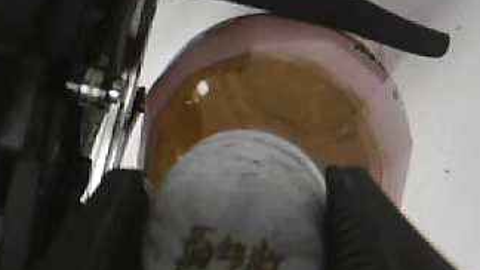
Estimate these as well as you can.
How far above or below the gripper's pointing line is the bottle at (279,92) in the wrist camera image? In metres, please. up 0.011 metres
To get my fingers lined up with the bottle at (279,92), which way and how far do I move sideways? In metres, please. right 0.009 metres
Along the gripper's pointing direction, would the bottle at (279,92) lie beyond a 0.06 metres advance? no
Estimate the straight-line distance from the gripper tips to the cap at (239,255). In metres, please. 0.017 metres
